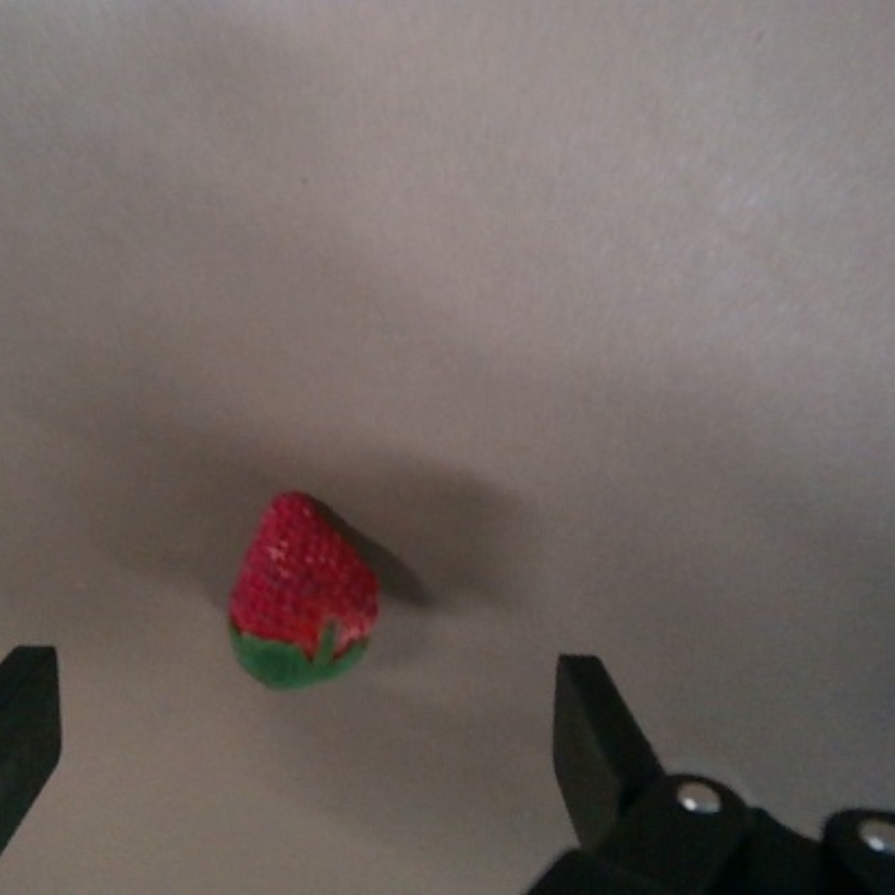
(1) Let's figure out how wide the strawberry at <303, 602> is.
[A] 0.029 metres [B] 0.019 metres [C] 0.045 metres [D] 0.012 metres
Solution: [A] 0.029 metres
